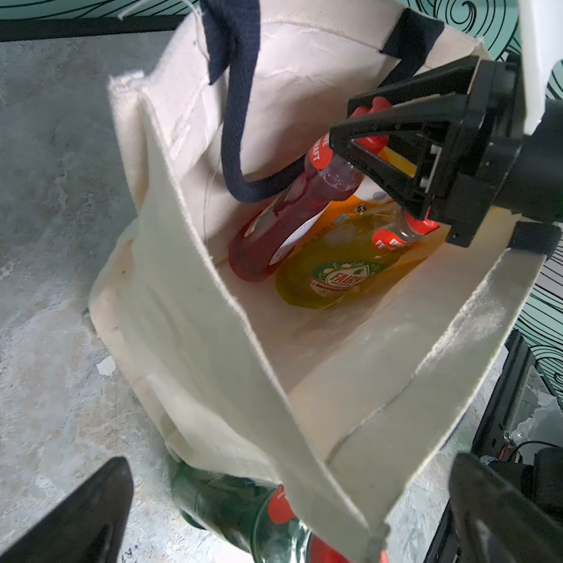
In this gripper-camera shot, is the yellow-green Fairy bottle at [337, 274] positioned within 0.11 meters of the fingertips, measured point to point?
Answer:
no
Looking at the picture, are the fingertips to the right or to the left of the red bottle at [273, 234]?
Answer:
right
